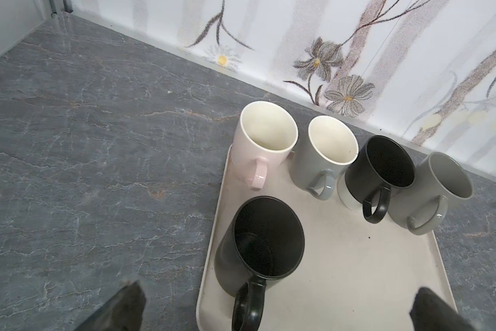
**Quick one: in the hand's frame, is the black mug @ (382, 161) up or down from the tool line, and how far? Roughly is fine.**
In the gripper frame, the vertical correction needed to align with the black mug @ (382, 161) is 13 cm down.

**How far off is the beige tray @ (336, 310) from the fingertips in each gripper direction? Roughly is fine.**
The beige tray @ (336, 310) is 8 cm right, 25 cm down and 16 cm forward.

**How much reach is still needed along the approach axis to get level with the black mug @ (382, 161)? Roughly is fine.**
31 cm more.

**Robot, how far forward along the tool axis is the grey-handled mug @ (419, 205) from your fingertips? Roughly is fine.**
That'd be 27 cm.

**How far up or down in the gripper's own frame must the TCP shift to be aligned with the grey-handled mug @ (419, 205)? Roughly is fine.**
The up/down move of the end effector in its own frame that lines it up with the grey-handled mug @ (419, 205) is 18 cm down.

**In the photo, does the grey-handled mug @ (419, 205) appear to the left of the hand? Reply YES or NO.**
NO.

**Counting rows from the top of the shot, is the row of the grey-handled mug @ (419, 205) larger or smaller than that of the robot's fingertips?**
The row number is smaller for the grey-handled mug @ (419, 205).

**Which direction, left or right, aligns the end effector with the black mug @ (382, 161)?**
For the black mug @ (382, 161), it's right.

